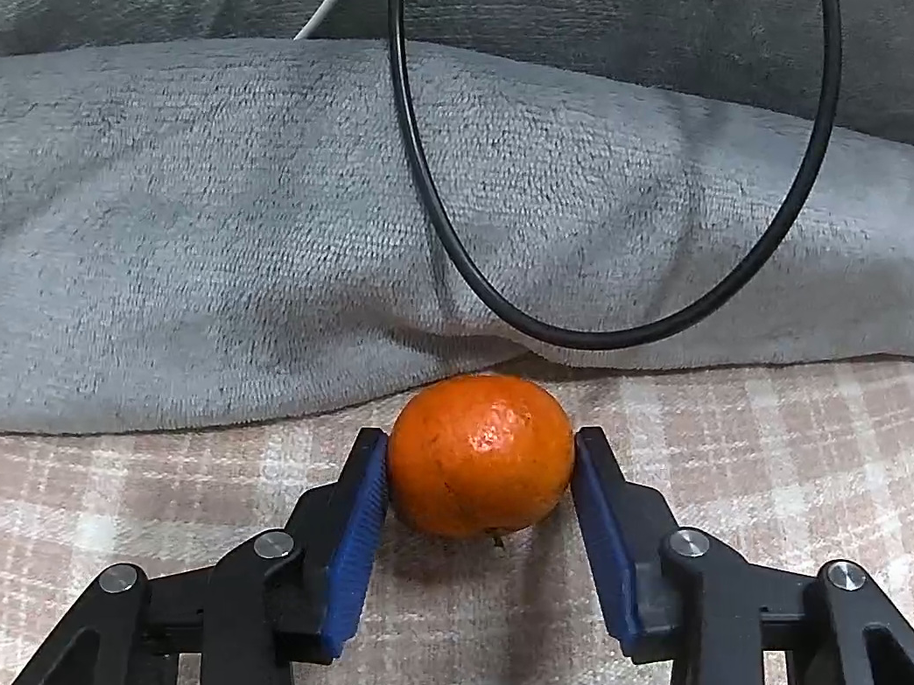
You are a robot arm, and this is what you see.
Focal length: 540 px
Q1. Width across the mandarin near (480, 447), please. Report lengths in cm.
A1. 3.8 cm

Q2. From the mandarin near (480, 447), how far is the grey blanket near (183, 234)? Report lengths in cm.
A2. 7.6 cm

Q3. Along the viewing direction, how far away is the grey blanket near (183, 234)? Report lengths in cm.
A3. 10.3 cm

